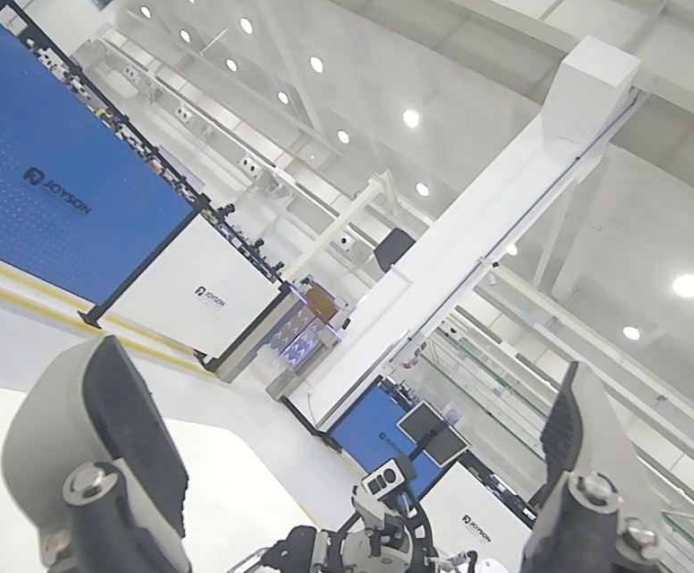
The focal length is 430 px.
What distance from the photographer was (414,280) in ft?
15.362

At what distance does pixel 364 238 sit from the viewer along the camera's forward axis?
233.50 inches

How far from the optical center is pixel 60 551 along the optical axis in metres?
0.069

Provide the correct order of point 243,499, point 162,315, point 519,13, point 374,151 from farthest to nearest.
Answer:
point 374,151
point 519,13
point 162,315
point 243,499

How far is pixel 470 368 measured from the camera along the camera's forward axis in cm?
545.5

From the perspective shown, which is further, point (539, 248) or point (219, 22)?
point (219, 22)

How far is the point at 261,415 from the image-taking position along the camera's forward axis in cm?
385.7

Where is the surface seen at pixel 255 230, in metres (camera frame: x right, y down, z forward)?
(-1.309, -0.795, 6.297)

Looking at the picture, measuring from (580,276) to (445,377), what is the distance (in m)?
2.048

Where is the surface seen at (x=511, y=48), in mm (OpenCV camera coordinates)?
(1746, -2524, 4785)

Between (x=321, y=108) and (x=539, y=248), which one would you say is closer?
(x=539, y=248)

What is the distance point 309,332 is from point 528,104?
127.92 inches

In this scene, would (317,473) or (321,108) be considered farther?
(321,108)

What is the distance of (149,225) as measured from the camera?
2747 millimetres

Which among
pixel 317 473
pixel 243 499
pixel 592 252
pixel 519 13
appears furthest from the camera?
pixel 592 252

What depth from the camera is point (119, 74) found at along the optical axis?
6916 mm

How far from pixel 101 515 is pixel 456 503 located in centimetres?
417.1

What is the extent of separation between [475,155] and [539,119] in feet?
3.132

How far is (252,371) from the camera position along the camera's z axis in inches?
190.26

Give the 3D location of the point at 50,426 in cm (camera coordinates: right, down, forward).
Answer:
(-5.7, 2.6, 7.8)

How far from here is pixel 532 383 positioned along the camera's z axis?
5.178 metres

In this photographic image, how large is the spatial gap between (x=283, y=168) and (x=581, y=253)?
4.252 meters

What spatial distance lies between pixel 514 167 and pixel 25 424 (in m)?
5.018
